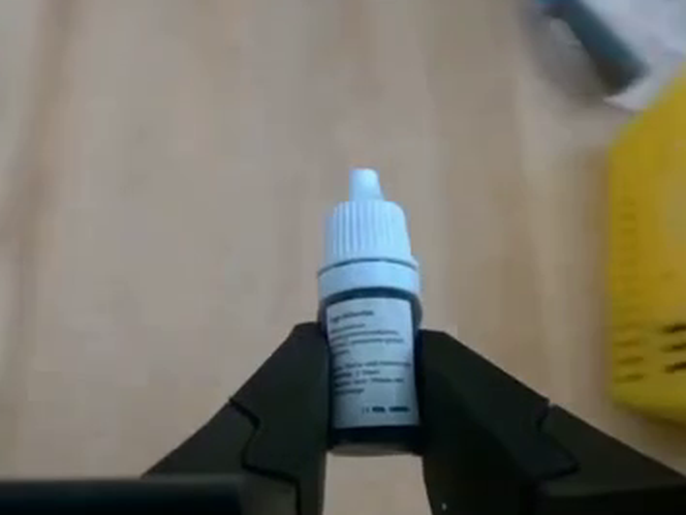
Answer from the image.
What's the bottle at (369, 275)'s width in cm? ~1.6 cm
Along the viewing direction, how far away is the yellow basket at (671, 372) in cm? ~21.7 cm
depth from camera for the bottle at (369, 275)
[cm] ~9.9 cm
